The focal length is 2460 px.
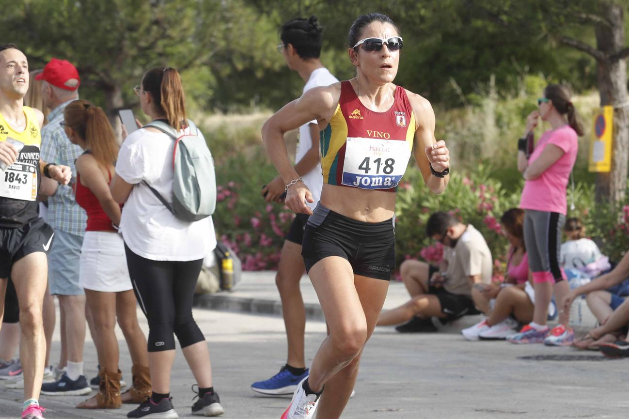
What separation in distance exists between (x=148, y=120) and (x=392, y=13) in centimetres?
4345

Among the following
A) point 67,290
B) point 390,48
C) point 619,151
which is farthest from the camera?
point 619,151

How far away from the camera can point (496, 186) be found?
34.4 m

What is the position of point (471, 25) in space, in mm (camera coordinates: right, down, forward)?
(2369, -2783, 37135)

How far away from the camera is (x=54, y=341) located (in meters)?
22.4

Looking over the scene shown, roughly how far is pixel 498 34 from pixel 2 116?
34.8 m

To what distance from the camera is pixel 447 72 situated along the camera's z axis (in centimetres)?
6998

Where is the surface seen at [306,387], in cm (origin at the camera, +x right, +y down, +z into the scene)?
(-4, 78, 1082)

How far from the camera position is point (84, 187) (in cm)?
1526

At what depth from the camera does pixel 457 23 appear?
34080mm

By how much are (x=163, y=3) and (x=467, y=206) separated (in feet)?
147

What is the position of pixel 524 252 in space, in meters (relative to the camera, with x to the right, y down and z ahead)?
(2.04, 0.42, 23.91)

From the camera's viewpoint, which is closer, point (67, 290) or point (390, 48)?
point (390, 48)

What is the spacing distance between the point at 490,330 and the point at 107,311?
26.4ft

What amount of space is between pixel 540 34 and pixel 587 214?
5.98 m

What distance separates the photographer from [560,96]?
70.1ft

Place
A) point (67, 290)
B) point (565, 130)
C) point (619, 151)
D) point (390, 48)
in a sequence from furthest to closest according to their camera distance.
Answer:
point (619, 151), point (565, 130), point (67, 290), point (390, 48)

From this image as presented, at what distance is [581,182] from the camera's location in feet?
124

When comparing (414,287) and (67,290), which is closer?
(67,290)

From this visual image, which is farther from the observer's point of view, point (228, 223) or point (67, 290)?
point (228, 223)

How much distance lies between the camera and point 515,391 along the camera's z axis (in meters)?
16.4

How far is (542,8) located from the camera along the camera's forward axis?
34555 millimetres

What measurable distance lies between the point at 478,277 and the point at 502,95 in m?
37.2
